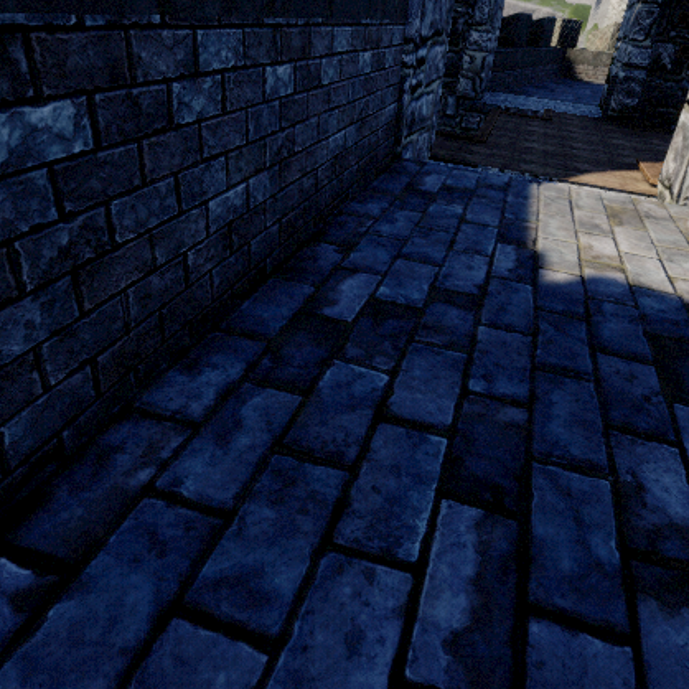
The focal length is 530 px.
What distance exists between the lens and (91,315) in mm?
1633

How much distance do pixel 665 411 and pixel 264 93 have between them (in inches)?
82.9

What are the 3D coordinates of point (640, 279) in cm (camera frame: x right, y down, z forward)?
(176, -39, 296)

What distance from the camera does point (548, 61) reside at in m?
16.6

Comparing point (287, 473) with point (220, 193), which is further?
point (220, 193)

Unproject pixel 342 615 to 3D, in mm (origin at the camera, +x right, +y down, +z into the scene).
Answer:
(1, 633, 1318)

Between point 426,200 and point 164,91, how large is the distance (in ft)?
8.49

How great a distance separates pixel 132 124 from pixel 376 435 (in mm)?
1233

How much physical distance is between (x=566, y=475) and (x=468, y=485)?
32 cm

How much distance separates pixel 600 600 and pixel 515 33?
16.1 m

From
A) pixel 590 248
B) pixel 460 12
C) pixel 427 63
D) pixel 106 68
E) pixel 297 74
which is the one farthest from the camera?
pixel 460 12

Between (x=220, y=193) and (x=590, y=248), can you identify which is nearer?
(x=220, y=193)

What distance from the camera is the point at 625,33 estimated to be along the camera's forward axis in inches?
408

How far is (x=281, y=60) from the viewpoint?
7.52 feet

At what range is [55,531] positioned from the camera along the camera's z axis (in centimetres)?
149

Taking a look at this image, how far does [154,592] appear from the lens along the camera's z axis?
1.35m

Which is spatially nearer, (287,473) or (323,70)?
(287,473)

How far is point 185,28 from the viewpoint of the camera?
5.44 feet

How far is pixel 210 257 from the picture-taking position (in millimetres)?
2177

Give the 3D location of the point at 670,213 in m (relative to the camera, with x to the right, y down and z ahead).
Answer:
(2.70, -1.09, 4.07)

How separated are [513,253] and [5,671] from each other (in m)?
2.90

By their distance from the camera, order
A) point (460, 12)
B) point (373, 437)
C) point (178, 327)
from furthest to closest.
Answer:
point (460, 12), point (178, 327), point (373, 437)

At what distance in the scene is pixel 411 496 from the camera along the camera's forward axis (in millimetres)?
1598
